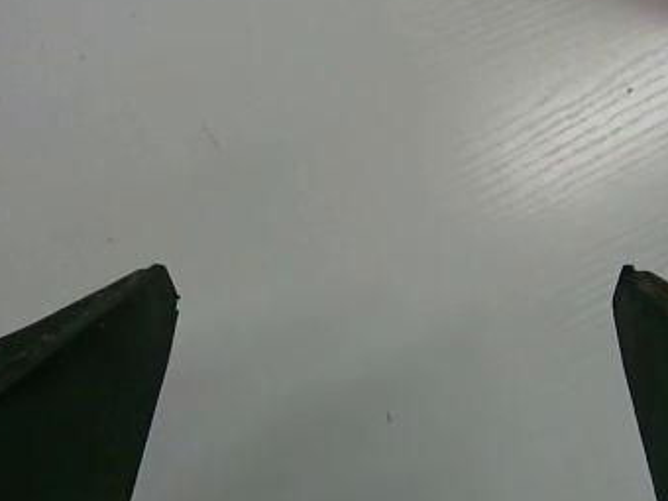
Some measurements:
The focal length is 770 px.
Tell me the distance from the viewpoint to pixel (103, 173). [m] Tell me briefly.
In camera coordinates, pixel (103, 173) has a depth of 0.326 m.
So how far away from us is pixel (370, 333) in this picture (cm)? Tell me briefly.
In this image, the depth of pixel (370, 333) is roughly 31.3 cm.
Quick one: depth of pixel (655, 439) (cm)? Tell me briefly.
The distance from the camera to pixel (655, 439) is 12.3 cm.
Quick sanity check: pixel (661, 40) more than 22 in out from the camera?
no
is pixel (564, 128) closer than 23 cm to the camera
no
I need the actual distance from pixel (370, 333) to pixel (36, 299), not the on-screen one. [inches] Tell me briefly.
The distance of pixel (370, 333) from pixel (36, 299) is about 5.4 in.
